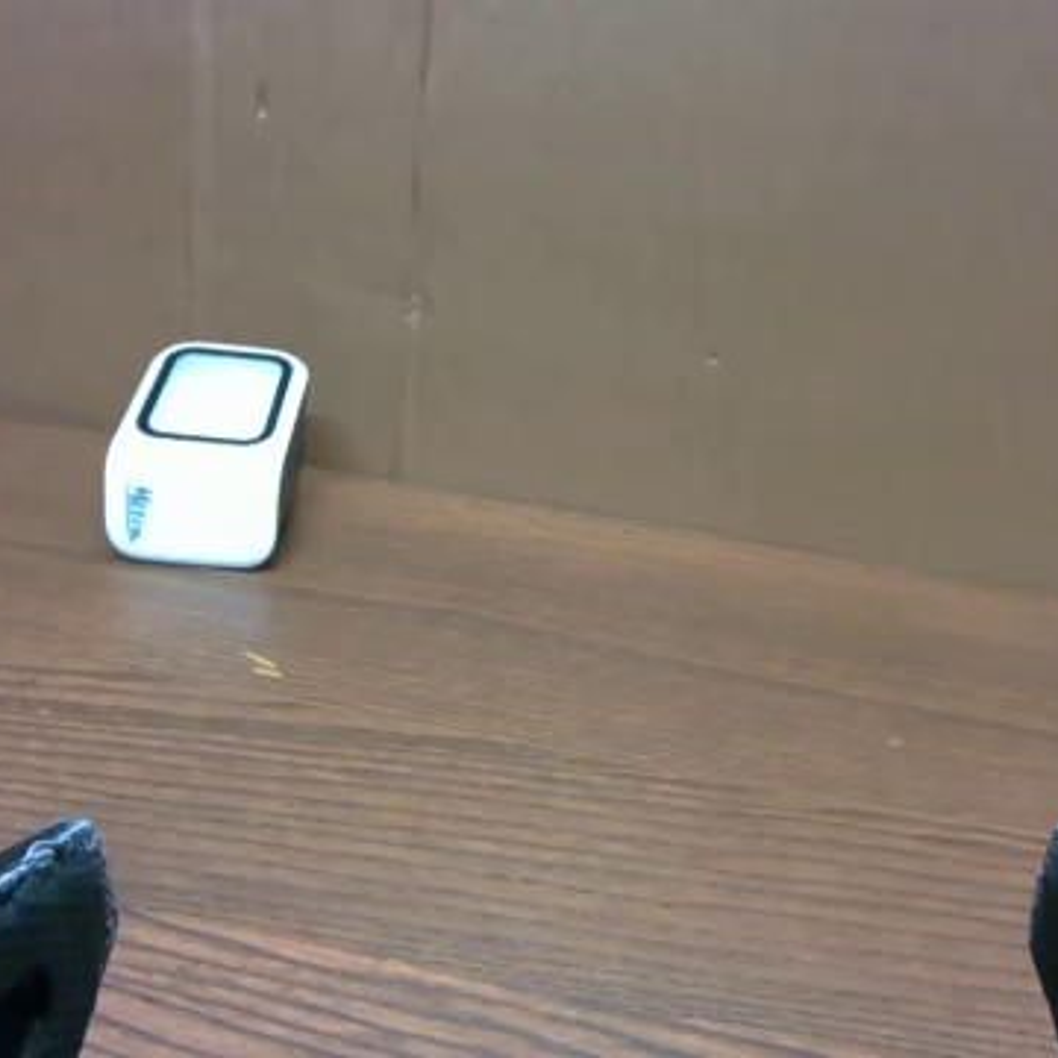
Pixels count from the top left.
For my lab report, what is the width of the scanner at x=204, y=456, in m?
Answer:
Around 0.096 metres across.
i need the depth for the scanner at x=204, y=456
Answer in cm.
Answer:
Estimated at 49.7 centimetres.
